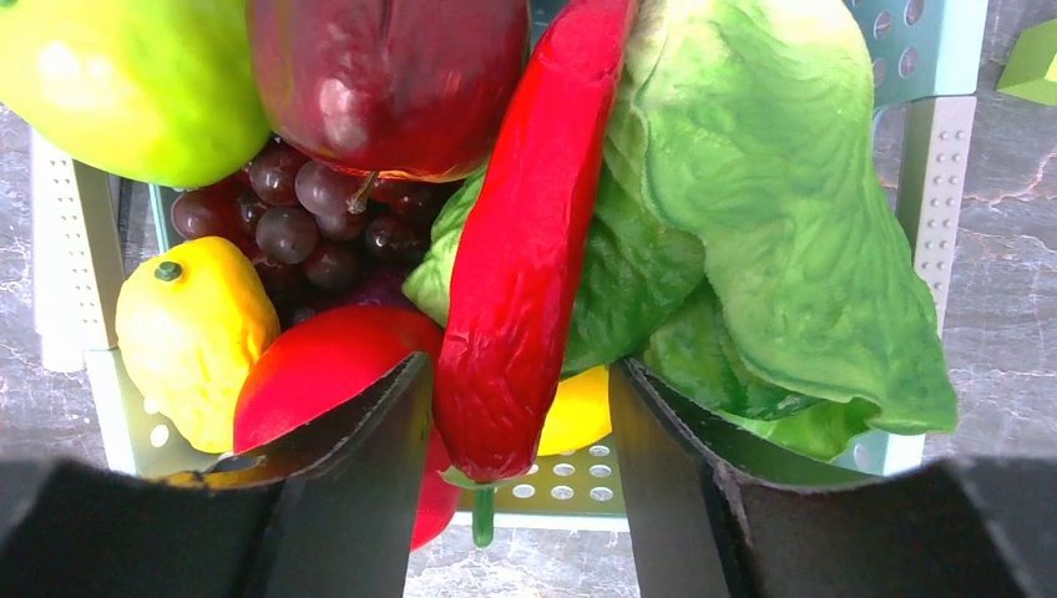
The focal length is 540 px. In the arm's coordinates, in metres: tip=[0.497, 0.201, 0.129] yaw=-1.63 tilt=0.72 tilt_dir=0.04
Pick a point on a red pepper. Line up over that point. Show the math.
Red pepper: at (522, 246)
Spot straight below the gripper: (520, 361)
Error right in the image ≈ 0.002 m
Error up in the image ≈ 0.033 m
Image right, in the arm's axes = (cos(yaw), sin(yaw)) = (cos(-1.63), sin(-1.63)) = (-0.059, -0.998)
Image up, in the arm's axes = (-sin(yaw), cos(yaw)) = (0.998, -0.059)
Move = error right × image right + error up × image up = 0.002 × (-0.059, -0.998) + 0.033 × (0.998, -0.059) = (0.033, -0.004) m
Goal = tip + move = (0.497, 0.201) + (0.033, -0.004) = (0.530, 0.197) m
Distance to move = √(0.033² + (-0.004)²) = 0.033 m
Lined up already (within 0.02 m)? 0.033 ≥ 0.02, so no
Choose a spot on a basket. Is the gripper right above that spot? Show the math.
Basket: at (923, 34)
Spot straight below the gripper: (520, 361)
Error right in the image ≈ 0.115 m
Error up in the image ≈ 0.092 m
Image right, in the arm's axes = (cos(yaw), sin(yaw)) = (cos(-1.63), sin(-1.63)) = (-0.059, -0.998)
Image up, in the arm's axes = (-sin(yaw), cos(yaw)) = (0.998, -0.059)
Move = error right × image right + error up × image up = 0.115 × (-0.059, -0.998) + 0.092 × (0.998, -0.059) = (0.085, -0.120) m
Goal = tip + move = (0.497, 0.201) + (0.085, -0.120) = (0.582, 0.081) m
Distance to move = √(0.085² + (-0.120)²) = 0.147 m
Lined up (within 0.02 m)? 0.147 ≥ 0.02, so no
